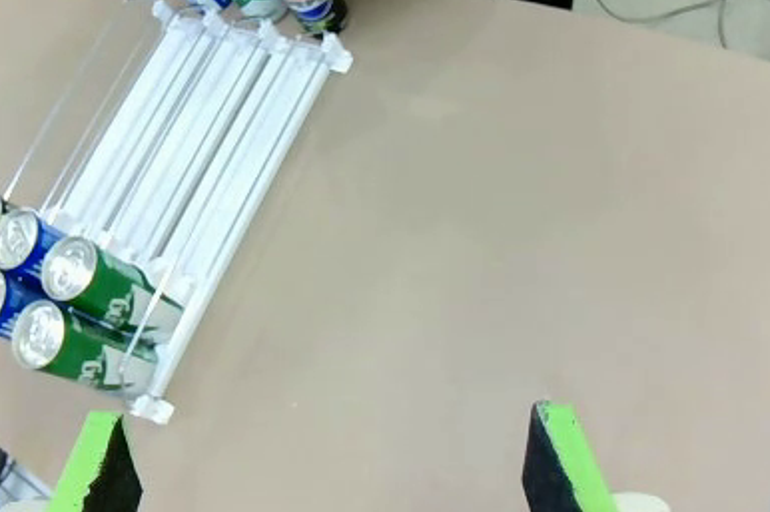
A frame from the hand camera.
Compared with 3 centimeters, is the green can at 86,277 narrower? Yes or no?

no

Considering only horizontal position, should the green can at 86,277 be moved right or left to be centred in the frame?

right

